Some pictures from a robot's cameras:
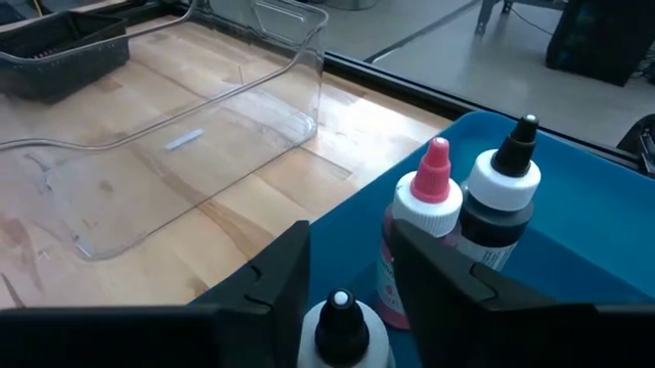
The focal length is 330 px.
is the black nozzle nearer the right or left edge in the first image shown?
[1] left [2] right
2
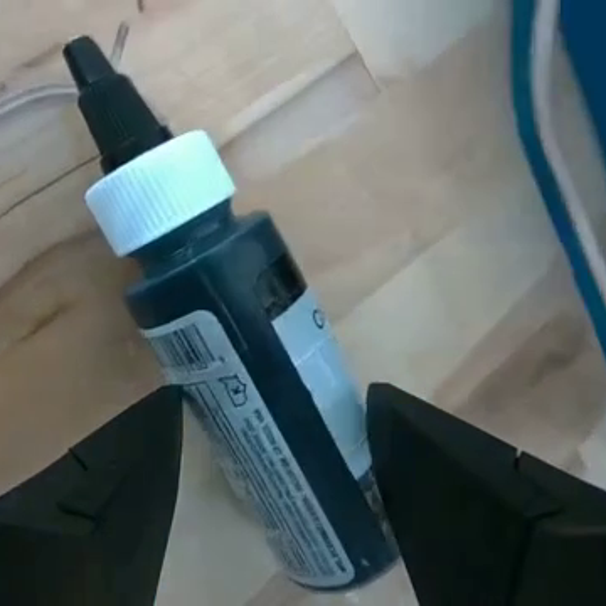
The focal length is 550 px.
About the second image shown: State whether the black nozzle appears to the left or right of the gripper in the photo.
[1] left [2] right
1
